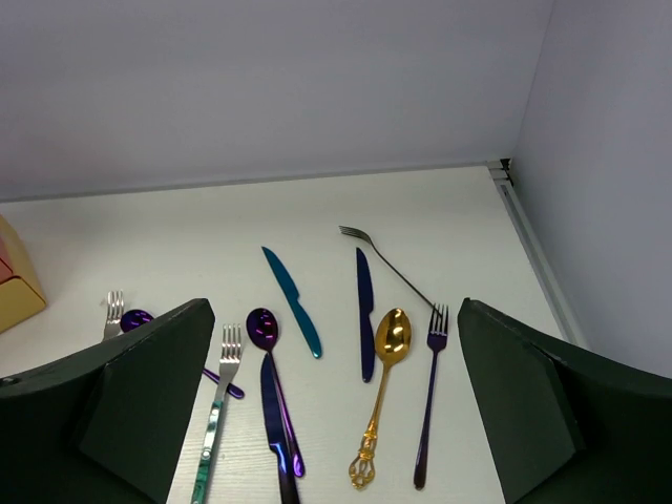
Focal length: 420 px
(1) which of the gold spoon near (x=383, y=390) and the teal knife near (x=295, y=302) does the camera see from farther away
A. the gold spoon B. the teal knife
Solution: B. the teal knife
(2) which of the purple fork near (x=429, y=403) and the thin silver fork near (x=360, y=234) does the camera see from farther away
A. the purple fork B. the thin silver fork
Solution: B. the thin silver fork
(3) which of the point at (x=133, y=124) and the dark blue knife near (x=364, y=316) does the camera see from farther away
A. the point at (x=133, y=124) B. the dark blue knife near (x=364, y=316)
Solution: A. the point at (x=133, y=124)
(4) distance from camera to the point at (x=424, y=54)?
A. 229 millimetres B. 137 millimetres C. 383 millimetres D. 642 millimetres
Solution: D. 642 millimetres
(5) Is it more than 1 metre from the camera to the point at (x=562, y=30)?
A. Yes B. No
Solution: B. No
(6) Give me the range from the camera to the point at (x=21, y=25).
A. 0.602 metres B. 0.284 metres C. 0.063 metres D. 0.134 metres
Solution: A. 0.602 metres
